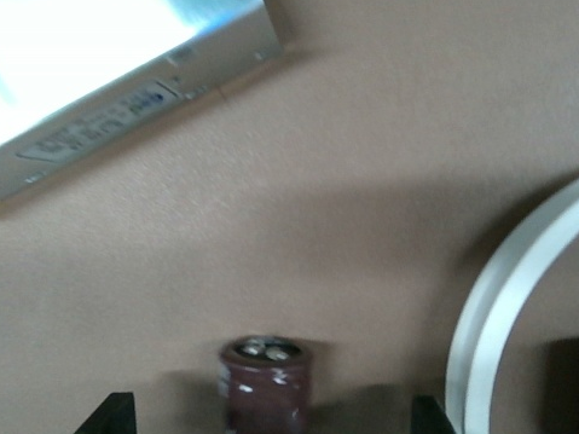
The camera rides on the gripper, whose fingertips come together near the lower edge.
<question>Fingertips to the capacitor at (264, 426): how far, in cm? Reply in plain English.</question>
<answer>I'd put it at 2.6 cm.</answer>
